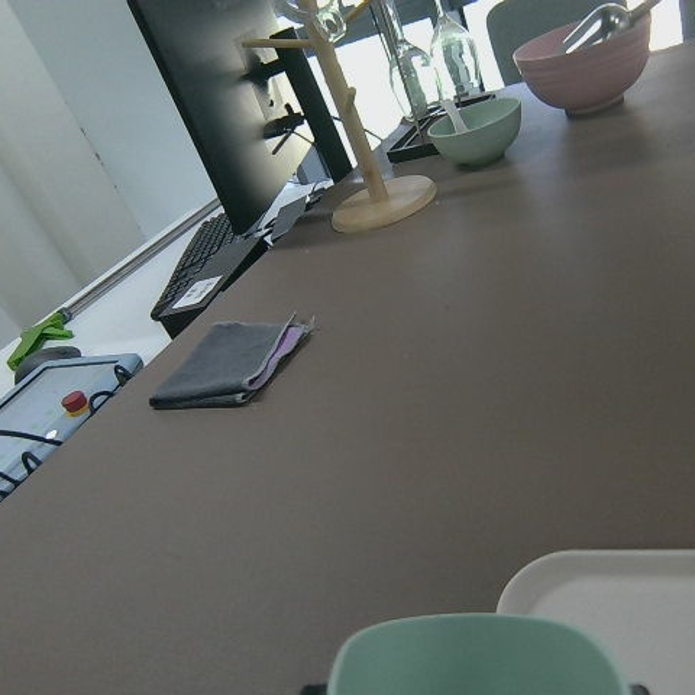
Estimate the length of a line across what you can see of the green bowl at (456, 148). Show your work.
Real size ≈ 12.1 cm
Edge pixels: (438, 152), (521, 116)
Size in the image = sqrt((521 - 438)^2 + (152 - 116)^2) = 90 px
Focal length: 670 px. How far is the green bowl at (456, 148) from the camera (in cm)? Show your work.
Distance from the camera = focal length * real size / size in the image = 670 * 12.1 / 90 = 90.1 cm
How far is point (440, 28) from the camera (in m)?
1.134
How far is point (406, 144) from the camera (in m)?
1.110
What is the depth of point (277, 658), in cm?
36.0
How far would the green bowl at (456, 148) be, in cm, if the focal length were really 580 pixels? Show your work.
Distance from the camera = focal length * real size / size in the image = 580 * 12.1 / 90 = 78.0 cm
